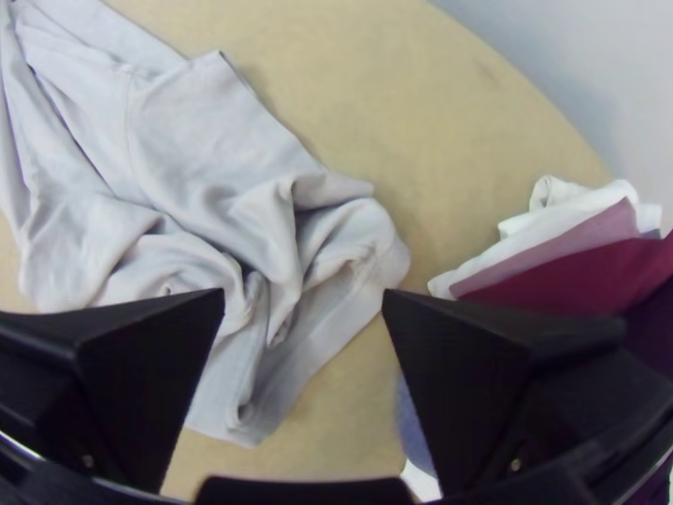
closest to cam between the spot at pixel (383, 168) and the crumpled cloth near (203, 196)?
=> the crumpled cloth near (203, 196)
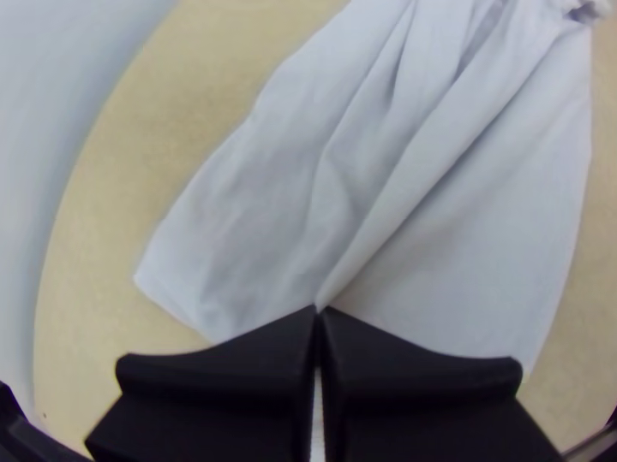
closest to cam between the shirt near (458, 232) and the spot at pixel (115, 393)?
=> the shirt near (458, 232)
